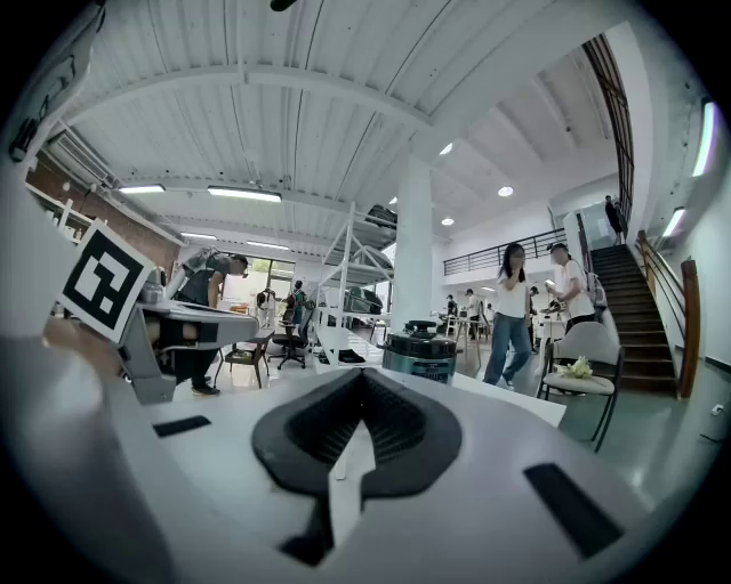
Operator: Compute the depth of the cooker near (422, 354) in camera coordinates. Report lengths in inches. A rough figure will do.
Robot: 19 inches.
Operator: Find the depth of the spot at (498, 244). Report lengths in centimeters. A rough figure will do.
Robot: 541 centimeters.
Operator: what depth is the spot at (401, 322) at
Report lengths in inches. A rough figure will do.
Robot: 52 inches.
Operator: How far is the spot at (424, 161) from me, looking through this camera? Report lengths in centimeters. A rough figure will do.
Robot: 154 centimeters.
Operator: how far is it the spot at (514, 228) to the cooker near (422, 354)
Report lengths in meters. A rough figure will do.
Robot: 7.13 meters.
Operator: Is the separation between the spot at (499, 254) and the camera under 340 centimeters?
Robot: No.
